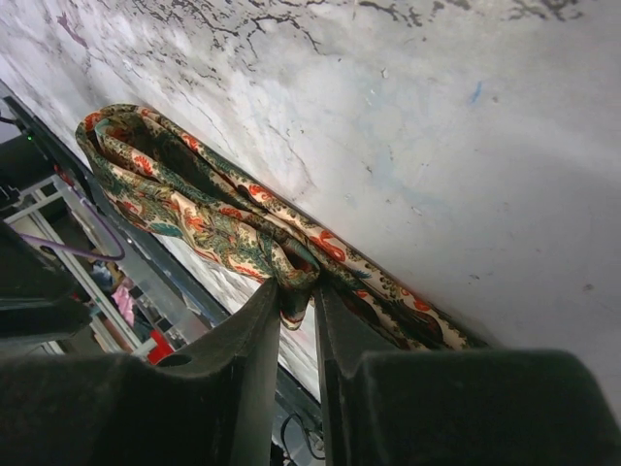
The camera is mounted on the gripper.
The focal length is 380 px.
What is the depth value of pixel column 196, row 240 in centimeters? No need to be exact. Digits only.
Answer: 16
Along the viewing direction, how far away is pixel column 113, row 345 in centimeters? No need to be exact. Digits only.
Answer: 213
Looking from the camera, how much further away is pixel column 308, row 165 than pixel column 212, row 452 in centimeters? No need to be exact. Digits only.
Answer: 5
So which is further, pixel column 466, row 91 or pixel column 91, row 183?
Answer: pixel column 91, row 183
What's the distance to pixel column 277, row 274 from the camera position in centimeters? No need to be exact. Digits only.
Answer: 14
